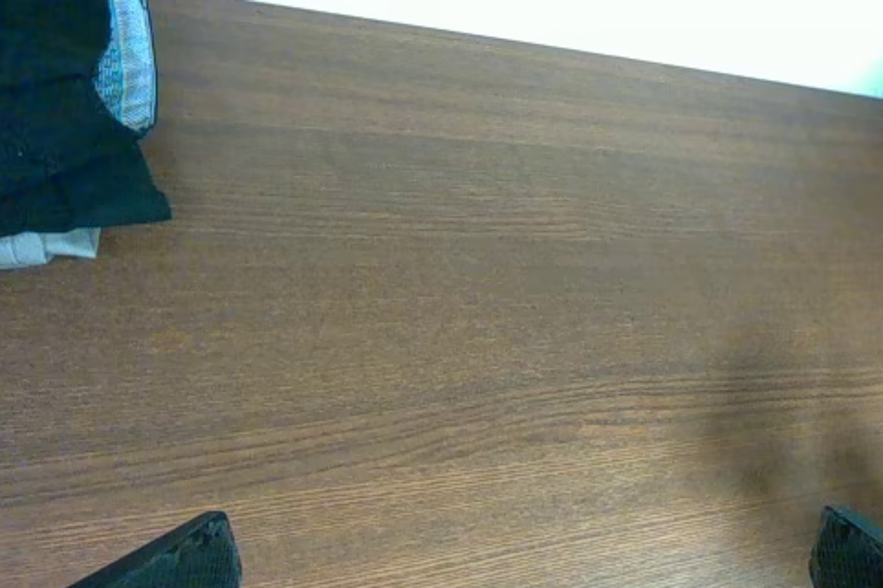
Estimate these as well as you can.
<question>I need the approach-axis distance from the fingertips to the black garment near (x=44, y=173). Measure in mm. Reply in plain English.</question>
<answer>Only counting the approach direction, the black garment near (x=44, y=173) is forward of the fingertip plane by 251 mm.</answer>
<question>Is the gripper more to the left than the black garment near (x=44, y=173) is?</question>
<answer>Nope.</answer>
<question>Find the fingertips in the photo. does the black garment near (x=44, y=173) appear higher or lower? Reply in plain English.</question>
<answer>The black garment near (x=44, y=173) is higher in the photo.</answer>
